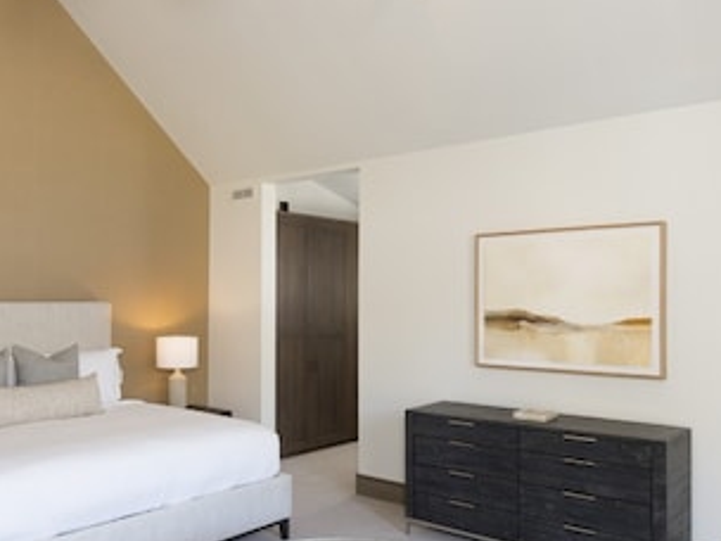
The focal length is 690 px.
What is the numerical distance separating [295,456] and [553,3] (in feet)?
13.7

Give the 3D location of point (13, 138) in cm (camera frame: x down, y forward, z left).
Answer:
(-91, 476, 241)

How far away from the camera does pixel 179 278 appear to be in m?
5.81

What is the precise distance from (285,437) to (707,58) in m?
4.23

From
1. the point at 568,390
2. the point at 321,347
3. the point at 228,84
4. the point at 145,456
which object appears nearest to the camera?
the point at 145,456

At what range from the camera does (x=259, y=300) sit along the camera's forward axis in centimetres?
564

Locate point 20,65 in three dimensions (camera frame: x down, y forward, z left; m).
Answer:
(-1.42, 4.81, 2.37)

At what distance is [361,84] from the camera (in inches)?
175

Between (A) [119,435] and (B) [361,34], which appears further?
(B) [361,34]

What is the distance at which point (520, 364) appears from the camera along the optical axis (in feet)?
14.0

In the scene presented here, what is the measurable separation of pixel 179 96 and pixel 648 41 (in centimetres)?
333

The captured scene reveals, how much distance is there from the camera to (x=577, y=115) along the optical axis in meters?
4.07

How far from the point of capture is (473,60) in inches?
157

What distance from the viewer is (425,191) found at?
4.77 metres

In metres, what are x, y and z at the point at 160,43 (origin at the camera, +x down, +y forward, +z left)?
(-1.59, 4.92, 1.42)

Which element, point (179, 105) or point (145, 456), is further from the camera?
point (179, 105)

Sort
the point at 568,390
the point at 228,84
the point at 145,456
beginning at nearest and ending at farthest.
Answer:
1. the point at 145,456
2. the point at 568,390
3. the point at 228,84

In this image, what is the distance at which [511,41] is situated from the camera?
379cm

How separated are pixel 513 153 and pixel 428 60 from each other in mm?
795

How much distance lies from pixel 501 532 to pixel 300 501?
5.12ft

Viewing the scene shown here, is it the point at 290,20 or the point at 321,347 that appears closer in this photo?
the point at 290,20

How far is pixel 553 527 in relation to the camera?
3604 mm

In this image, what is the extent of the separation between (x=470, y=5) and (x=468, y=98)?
2.12ft
